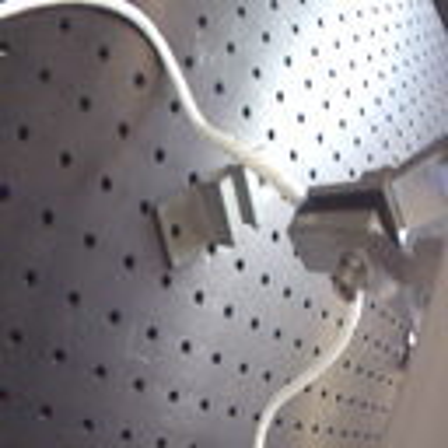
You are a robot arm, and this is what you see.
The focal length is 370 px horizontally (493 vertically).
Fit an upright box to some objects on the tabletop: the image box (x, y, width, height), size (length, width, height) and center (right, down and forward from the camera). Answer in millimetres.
- metal bracket: [158, 164, 108, 102], [55, 30, 28], [-8, -4, 212] mm

